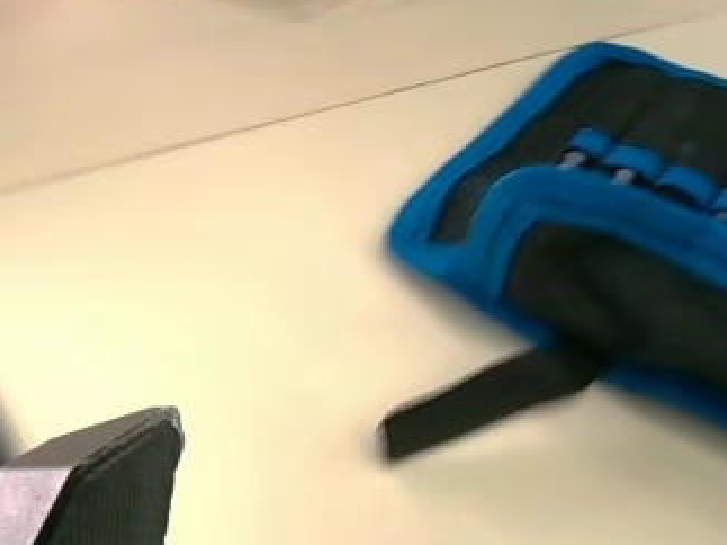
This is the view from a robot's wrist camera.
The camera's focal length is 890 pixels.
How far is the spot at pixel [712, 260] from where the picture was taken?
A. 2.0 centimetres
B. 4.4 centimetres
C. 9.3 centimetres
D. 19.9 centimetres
D
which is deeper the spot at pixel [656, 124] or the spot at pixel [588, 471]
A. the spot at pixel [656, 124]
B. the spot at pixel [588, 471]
A
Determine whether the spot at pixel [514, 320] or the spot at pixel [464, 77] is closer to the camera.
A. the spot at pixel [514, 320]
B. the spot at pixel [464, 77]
A
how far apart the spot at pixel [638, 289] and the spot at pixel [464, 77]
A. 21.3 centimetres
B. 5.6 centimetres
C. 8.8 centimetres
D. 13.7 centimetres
D
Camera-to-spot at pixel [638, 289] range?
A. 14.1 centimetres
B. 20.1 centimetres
B
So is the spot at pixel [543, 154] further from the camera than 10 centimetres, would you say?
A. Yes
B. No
A
